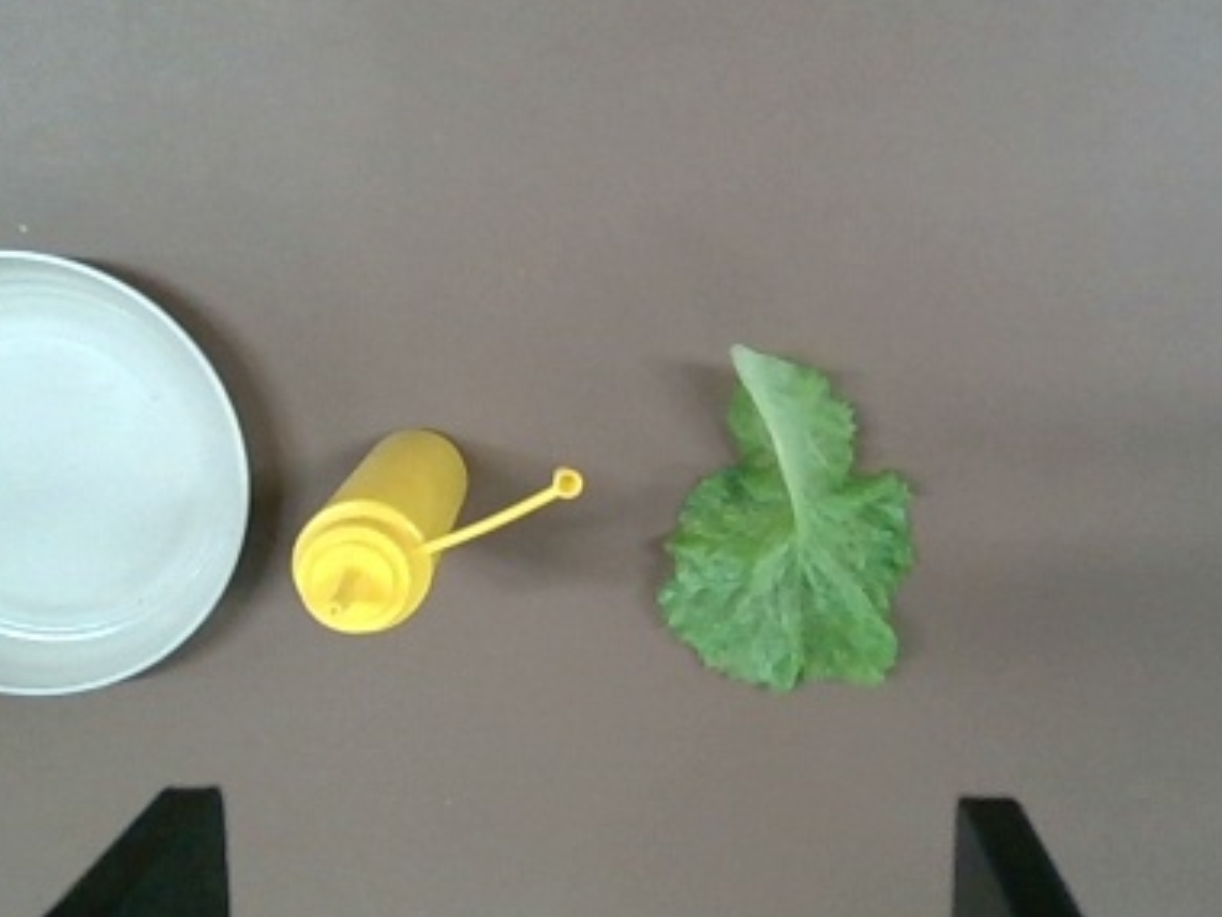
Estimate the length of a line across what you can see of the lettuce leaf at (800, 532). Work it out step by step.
Physical span ≈ 13.9 cm
Edges: (755, 684), (841, 398)
Span in the image = √((841 − 755)² + (684 − 398)²) = 299 px
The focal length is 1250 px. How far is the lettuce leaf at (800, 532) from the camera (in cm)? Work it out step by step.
Distance from the camera = focal length × physical span / span in the image = 1250 × 13.9 / 299 = 58.1 cm
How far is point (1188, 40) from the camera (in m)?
0.545
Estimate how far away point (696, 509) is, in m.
0.567
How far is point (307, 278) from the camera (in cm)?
55.0
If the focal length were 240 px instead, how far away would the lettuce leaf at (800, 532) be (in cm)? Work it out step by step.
Distance from the camera = focal length × physical span / span in the image = 240 × 13.9 / 299 = 11.2 cm
